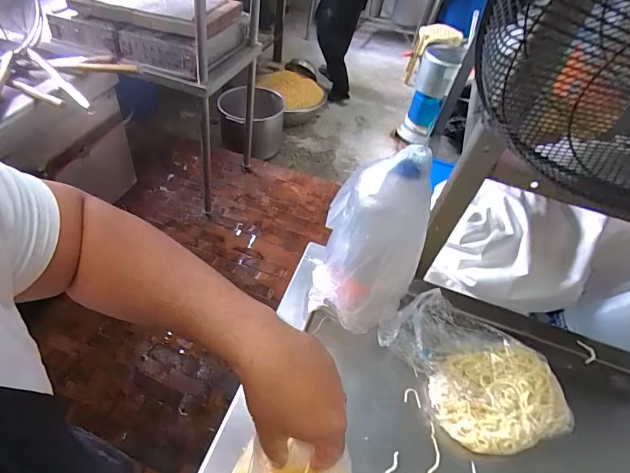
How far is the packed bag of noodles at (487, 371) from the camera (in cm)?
54.4
